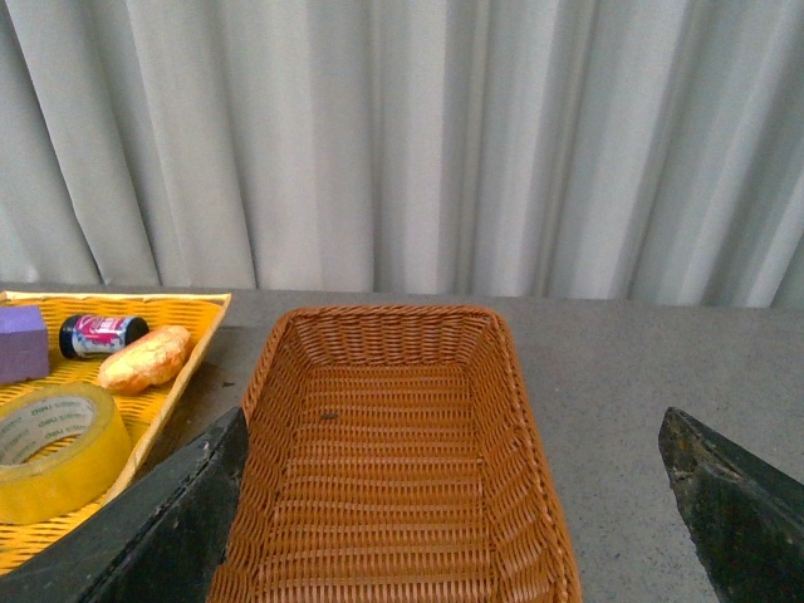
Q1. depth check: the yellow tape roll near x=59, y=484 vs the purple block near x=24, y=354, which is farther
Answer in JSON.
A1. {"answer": "purple block"}

